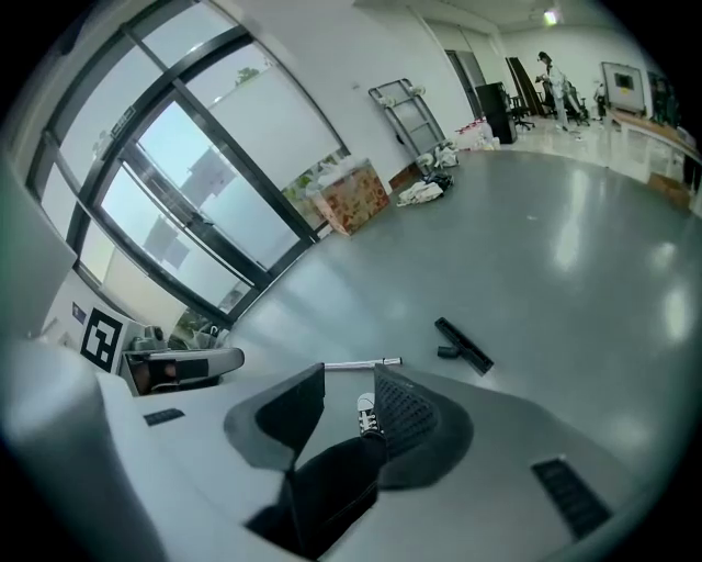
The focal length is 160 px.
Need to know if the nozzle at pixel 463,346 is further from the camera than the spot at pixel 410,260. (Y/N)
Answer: N.
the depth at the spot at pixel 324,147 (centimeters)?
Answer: 155.9 centimeters from the camera.
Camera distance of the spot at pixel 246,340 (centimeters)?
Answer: About 147.0 centimeters.
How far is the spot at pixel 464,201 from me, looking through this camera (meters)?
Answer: Estimated at 1.049 meters.
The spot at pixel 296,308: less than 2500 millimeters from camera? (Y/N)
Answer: Y.
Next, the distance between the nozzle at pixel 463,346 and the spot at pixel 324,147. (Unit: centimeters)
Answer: I get 217.7 centimeters.
